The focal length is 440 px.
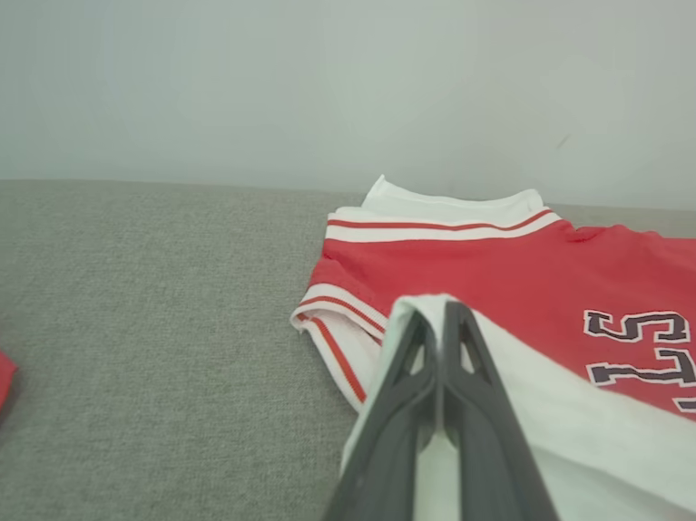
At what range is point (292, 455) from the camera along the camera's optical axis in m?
0.170

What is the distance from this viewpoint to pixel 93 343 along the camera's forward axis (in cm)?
21.4

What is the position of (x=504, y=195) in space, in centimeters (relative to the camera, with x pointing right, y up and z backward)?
(19.3, 8.2, -52.5)

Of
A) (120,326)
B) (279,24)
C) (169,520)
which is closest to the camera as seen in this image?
(169,520)

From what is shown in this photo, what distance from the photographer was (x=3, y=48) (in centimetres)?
43.2

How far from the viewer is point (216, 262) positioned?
269mm

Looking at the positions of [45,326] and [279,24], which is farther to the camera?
[279,24]

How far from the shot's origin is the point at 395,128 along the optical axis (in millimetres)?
481

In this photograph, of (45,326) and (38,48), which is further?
(38,48)

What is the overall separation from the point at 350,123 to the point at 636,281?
324 millimetres

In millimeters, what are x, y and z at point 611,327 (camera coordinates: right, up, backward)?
(150, -37, -224)

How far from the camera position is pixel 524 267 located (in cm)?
26.9

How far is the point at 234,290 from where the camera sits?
247 millimetres

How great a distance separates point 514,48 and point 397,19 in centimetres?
12.0

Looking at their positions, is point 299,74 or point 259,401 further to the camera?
point 299,74

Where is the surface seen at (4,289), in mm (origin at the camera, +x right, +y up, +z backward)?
(-168, -15, -246)

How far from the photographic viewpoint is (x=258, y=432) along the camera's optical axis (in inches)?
6.98

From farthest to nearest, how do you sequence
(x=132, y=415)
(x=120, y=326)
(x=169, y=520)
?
(x=120, y=326) → (x=132, y=415) → (x=169, y=520)

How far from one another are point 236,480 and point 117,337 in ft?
0.311

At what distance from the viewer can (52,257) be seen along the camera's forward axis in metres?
0.269

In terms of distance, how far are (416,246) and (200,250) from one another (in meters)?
0.128

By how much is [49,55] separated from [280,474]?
17.28 inches

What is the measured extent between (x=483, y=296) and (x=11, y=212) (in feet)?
0.979
